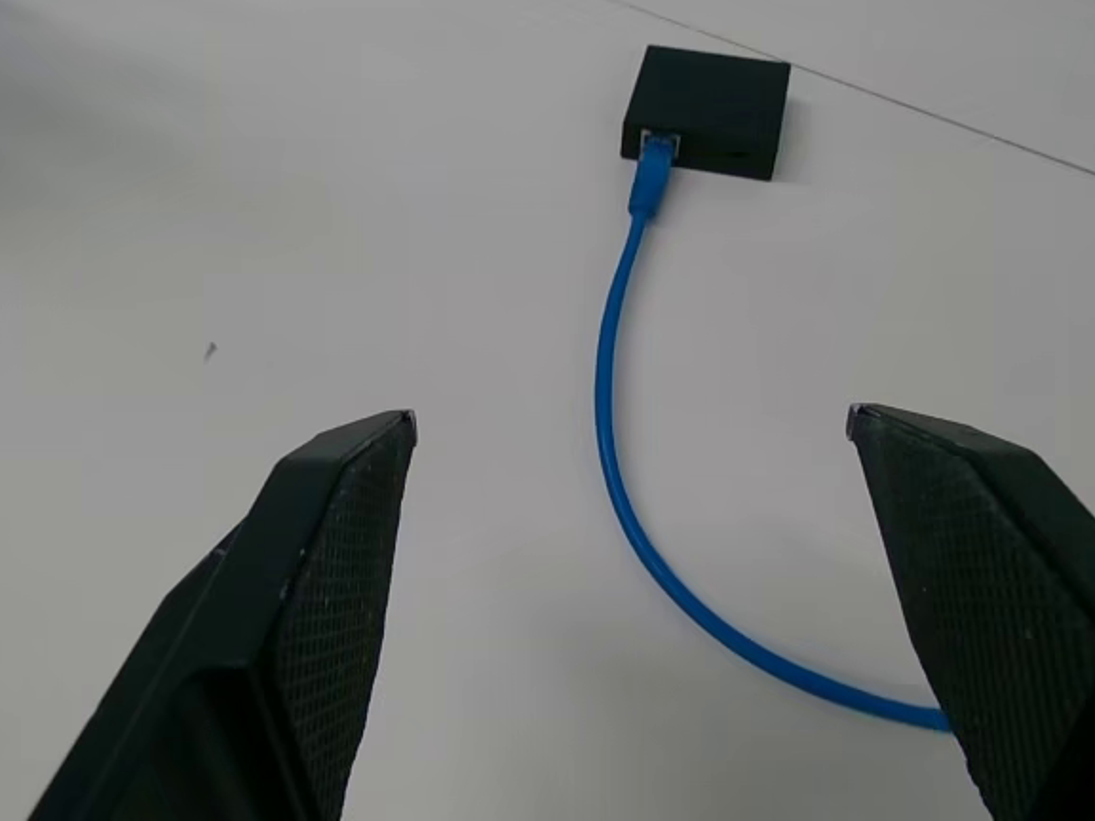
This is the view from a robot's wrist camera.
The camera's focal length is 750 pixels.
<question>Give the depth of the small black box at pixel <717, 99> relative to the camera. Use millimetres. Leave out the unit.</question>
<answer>274</answer>
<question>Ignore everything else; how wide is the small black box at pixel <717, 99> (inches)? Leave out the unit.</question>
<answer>2.2</answer>
